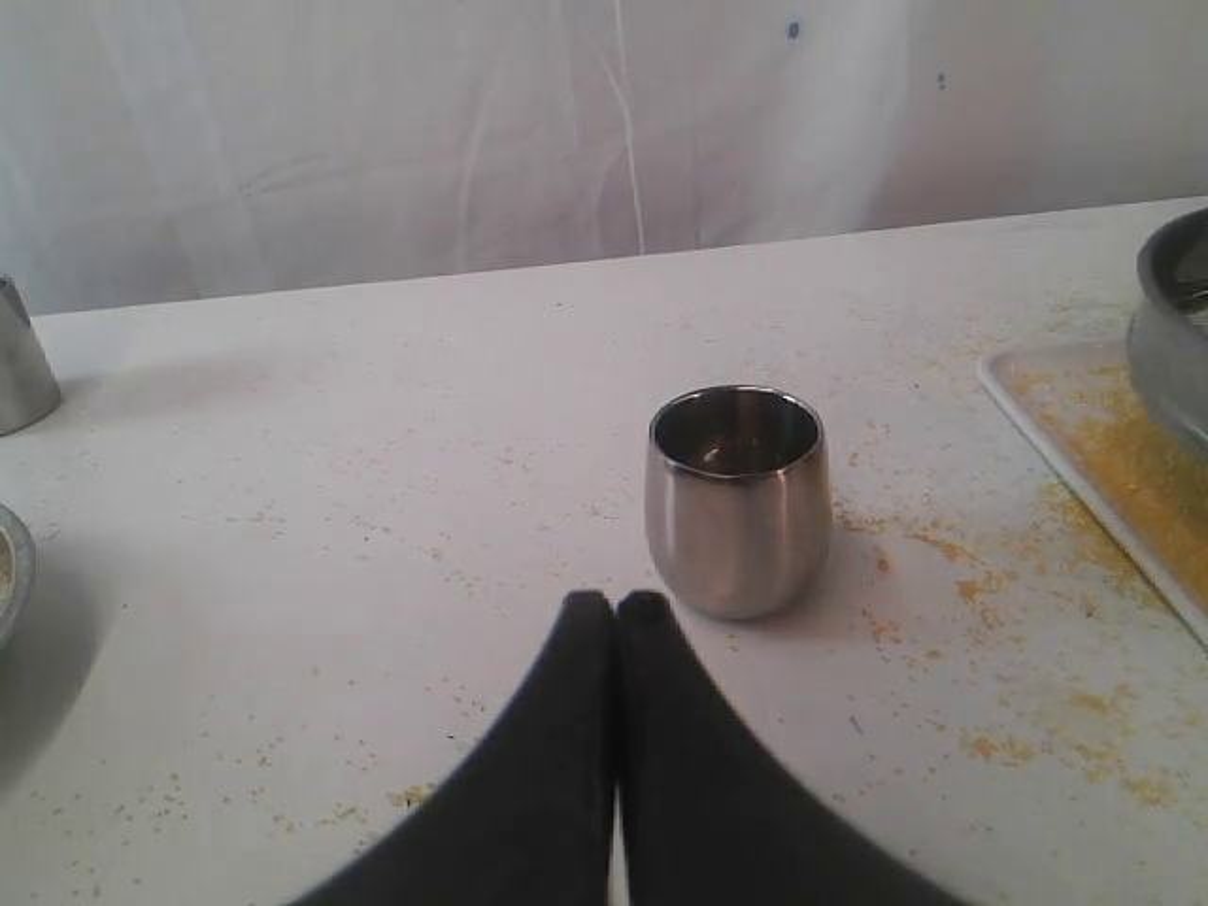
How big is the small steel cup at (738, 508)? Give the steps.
Actual size ~ 9.3 cm
Opposite edges: (738, 387), (738, 618)
Apparent size = 618 - 387 = 231 px
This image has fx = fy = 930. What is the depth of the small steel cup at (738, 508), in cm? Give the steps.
Distance = focal length * actual size / apparent size = 930 * 9.3 / 231 = 37.4 cm
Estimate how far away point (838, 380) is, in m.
0.531
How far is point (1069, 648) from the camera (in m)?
0.347
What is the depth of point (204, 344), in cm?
65.7
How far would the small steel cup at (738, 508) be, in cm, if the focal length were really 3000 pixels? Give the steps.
Distance = focal length * actual size / apparent size = 3000 * 9.3 / 231 = 120.8 cm
